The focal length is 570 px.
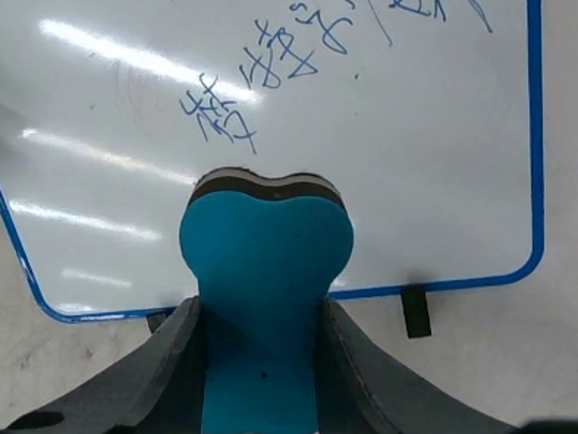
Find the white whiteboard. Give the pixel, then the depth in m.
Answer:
[160, 107], 0.309 m

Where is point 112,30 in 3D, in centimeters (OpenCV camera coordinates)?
(-9.1, -9.6, 29.6)

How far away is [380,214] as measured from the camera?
31.9cm

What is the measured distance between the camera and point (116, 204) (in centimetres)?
33.3

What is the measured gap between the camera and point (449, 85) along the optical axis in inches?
11.38

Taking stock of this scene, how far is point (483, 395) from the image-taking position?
330 mm

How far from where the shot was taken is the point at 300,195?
0.14m

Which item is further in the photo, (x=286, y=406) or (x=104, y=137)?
(x=104, y=137)

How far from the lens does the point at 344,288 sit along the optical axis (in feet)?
1.11

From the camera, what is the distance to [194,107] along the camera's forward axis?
0.31 m

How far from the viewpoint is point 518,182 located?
0.30 meters

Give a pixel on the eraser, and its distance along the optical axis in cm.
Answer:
(266, 283), 14.1 cm

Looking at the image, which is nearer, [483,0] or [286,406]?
[286,406]

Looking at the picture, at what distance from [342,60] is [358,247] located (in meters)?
0.10

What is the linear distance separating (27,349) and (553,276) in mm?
351

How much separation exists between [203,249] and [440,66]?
0.634ft

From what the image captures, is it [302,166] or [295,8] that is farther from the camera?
[302,166]

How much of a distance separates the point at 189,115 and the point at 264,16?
0.07 metres

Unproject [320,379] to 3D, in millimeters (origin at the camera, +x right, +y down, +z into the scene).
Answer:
(7, 39, 135)
